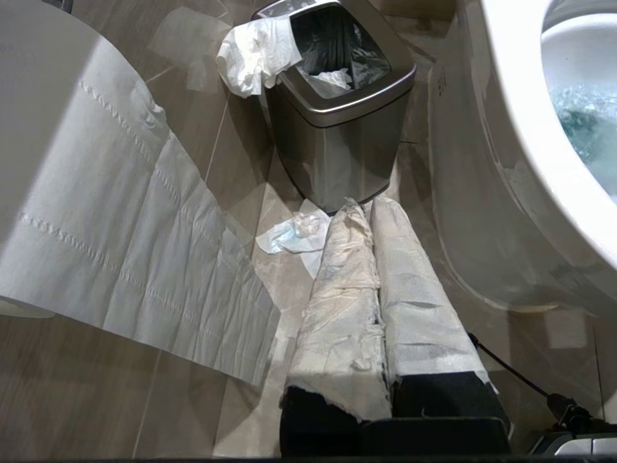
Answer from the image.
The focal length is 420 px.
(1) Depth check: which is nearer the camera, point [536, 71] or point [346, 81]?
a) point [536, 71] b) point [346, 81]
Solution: a
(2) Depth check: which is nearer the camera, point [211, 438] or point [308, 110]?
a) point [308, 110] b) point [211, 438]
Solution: a
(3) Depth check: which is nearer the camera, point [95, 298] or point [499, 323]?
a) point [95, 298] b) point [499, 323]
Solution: a
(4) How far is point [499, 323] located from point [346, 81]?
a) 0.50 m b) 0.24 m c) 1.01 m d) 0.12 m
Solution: a
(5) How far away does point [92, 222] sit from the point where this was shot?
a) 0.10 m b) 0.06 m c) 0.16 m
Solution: c
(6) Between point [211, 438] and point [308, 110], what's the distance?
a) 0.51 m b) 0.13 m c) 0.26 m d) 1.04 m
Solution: a
